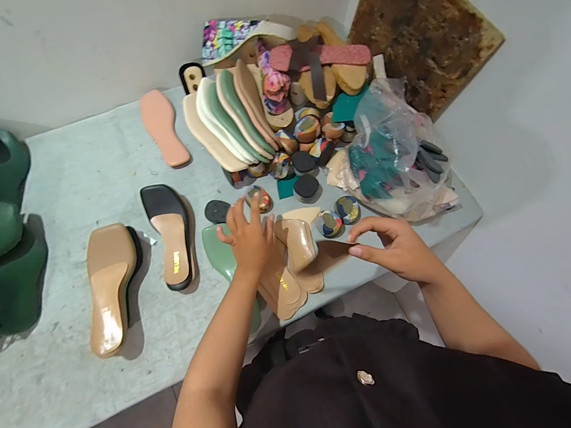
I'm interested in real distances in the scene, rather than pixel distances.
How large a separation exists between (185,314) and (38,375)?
28.8cm

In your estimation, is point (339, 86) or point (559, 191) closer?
point (559, 191)

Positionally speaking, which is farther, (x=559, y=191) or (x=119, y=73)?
(x=119, y=73)

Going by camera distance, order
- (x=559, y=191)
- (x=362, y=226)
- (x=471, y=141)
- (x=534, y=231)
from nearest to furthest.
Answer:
(x=362, y=226), (x=559, y=191), (x=534, y=231), (x=471, y=141)

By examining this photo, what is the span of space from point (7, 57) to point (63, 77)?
8.7 cm

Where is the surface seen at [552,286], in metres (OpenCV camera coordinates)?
(0.574, 0.157, 0.535)

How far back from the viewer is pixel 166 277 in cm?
50.0

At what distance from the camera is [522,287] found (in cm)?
60.4

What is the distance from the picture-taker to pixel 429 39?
52.7 cm

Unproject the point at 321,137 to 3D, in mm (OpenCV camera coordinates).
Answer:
(87, -184, 600)

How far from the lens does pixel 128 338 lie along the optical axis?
0.492m

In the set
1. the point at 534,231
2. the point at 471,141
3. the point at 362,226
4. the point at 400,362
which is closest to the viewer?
the point at 400,362

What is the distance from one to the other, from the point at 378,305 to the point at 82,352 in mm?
1077

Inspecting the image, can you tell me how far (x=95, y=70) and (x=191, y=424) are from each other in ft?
2.366

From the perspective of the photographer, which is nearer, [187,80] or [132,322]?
[132,322]

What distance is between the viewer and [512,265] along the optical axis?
0.614 metres

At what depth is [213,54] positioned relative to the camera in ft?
1.905

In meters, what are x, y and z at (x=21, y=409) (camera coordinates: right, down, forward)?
(-0.476, 0.353, 0.449)

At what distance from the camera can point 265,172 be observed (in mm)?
612

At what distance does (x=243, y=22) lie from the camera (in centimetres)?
55.1

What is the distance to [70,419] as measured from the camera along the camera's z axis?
17.75 inches

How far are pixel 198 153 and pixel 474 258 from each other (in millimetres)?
816

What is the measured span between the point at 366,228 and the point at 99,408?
22.56 inches
